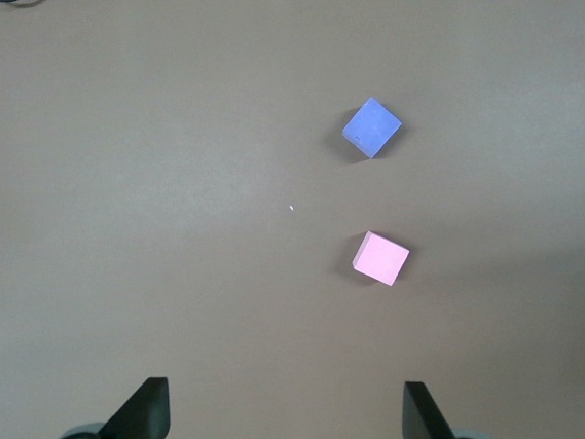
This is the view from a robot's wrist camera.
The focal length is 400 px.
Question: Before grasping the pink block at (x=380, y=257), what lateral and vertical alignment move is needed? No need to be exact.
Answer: Right 11 cm / up 1 cm.

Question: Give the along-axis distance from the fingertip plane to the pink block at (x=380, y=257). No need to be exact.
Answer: About 43 cm.

